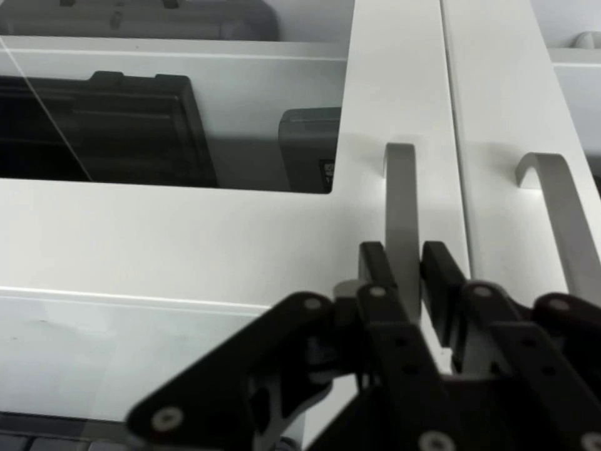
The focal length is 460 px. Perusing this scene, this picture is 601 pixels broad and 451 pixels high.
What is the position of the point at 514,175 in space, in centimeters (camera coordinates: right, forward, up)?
(10.9, 23.0, 2.6)

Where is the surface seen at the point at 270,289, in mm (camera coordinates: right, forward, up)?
(-12, 195, -27)

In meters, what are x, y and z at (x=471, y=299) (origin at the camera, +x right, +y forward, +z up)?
(0.047, 0.124, -0.020)

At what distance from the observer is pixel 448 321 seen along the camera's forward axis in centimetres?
14.1

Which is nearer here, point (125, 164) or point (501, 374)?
point (501, 374)

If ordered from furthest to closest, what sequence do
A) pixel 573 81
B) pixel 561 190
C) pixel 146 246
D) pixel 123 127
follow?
pixel 123 127 → pixel 573 81 → pixel 146 246 → pixel 561 190

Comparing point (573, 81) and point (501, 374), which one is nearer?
point (501, 374)

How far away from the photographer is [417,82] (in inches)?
10.96

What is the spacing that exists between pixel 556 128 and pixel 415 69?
9.1cm

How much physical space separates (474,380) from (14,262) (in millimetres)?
210

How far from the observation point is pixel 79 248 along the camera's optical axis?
0.719 feet

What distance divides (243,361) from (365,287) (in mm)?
45

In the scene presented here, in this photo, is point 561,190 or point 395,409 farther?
point 561,190

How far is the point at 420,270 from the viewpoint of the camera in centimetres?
17.0

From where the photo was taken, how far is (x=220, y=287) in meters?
0.198

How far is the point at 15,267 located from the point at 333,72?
0.963 feet

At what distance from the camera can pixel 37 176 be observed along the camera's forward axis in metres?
0.487

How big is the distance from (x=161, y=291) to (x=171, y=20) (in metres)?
0.434

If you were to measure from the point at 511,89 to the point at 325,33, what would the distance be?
37.6cm

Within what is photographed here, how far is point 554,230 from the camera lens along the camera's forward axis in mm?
183

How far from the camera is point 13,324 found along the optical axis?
259 mm

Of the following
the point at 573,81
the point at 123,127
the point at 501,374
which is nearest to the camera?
the point at 501,374

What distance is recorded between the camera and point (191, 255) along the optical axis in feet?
0.690
